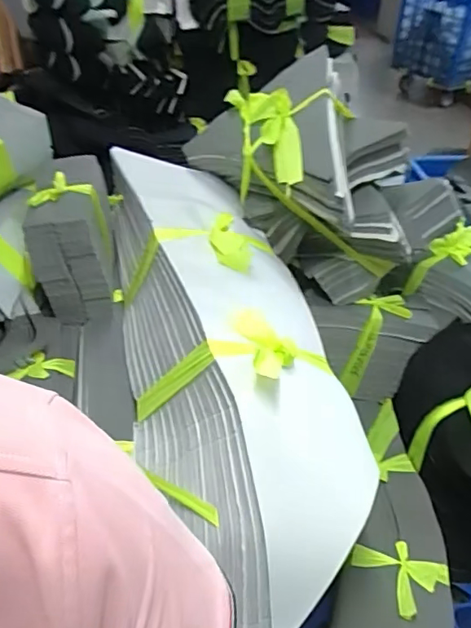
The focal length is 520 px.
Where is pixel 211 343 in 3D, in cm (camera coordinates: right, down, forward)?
(-3.5, 4.8, 76.6)

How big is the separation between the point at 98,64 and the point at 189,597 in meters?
1.748

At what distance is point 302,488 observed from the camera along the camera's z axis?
0.719 meters

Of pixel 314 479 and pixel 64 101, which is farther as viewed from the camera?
pixel 64 101

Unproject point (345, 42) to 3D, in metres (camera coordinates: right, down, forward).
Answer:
(0.355, -0.855, 1.837)

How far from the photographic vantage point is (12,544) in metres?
0.169

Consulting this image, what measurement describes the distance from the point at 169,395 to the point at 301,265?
54.7 centimetres

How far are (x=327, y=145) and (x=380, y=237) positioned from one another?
221 mm

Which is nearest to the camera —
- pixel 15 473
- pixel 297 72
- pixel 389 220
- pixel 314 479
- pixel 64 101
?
pixel 15 473

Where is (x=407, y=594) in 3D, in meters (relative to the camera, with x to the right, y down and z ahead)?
(0.296, 0.481, 0.825)

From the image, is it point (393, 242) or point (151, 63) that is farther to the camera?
point (151, 63)

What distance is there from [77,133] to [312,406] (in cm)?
90.3

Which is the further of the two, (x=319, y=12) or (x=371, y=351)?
(x=319, y=12)

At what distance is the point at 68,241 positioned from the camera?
976mm

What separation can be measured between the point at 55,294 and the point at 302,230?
51.1 centimetres

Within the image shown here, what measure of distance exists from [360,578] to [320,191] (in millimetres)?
680

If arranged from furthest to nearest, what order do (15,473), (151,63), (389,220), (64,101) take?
1. (151,63)
2. (64,101)
3. (389,220)
4. (15,473)

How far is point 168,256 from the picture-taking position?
91.8 centimetres

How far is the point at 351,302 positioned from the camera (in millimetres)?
1175

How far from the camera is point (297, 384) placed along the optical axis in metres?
0.785

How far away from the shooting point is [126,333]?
1014mm

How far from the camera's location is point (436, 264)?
48.96 inches

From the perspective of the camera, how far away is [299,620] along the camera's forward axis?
23.38 inches
